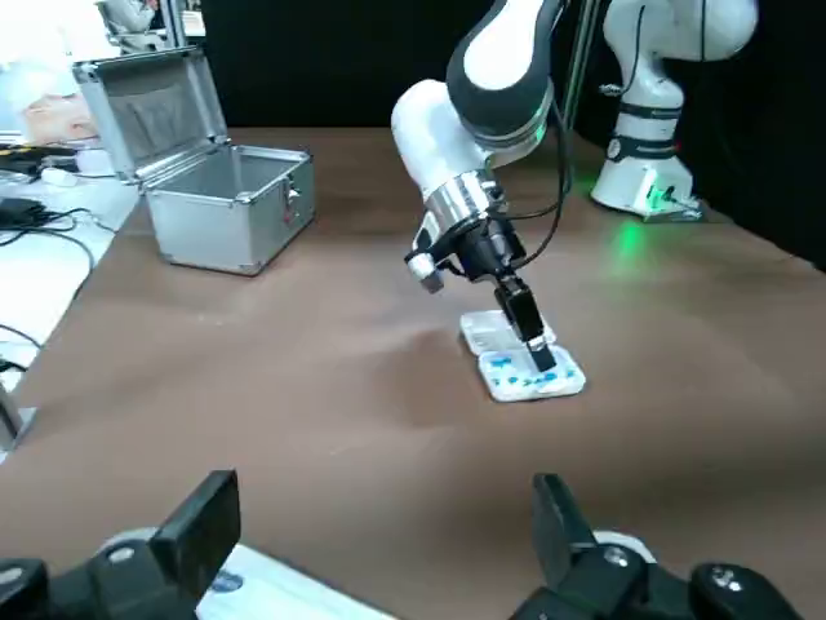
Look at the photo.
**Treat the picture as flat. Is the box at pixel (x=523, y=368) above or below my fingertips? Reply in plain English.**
In the picture, the box at pixel (x=523, y=368) is above the fingertips.

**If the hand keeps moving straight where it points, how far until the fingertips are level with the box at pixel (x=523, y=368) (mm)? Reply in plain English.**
The forward distance from the fingertips along the gripper's axis to the box at pixel (x=523, y=368) is 409 millimeters.

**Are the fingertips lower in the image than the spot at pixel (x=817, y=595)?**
No.

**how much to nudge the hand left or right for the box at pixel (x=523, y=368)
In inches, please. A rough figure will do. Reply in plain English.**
The lateral shift required before the jaws line up with the box at pixel (x=523, y=368) is 5 inches right.

